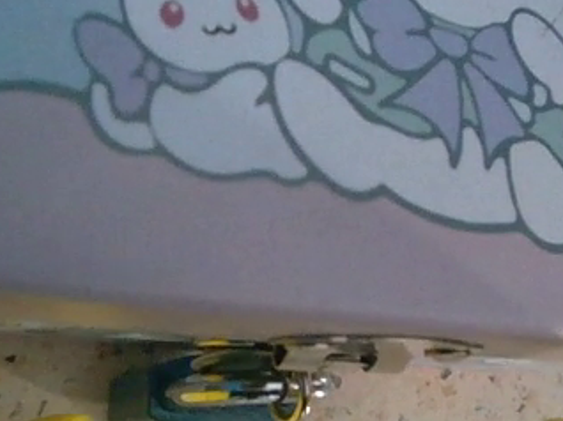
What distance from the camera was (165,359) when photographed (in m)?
0.121

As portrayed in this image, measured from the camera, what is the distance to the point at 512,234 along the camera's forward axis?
6.4 cm

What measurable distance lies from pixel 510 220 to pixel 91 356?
79mm

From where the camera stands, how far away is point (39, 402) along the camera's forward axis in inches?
4.43

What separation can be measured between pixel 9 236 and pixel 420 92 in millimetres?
38

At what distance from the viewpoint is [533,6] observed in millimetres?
73

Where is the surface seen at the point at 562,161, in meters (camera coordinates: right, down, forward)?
(0.029, -0.005, 0.070)

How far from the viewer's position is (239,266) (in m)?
0.052

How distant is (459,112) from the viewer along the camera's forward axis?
0.065 m

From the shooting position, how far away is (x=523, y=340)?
0.209 feet

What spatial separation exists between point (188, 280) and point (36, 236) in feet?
0.035

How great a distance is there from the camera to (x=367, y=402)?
137 millimetres

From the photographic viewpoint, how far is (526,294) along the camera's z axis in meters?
0.063

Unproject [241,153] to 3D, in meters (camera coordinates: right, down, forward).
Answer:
(-0.003, -0.004, 0.054)

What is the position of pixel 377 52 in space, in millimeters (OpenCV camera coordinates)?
(9, -14, 62)

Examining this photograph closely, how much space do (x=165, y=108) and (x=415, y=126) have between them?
23 millimetres

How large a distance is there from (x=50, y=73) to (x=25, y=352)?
77 mm

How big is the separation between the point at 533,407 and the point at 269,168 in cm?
12.6
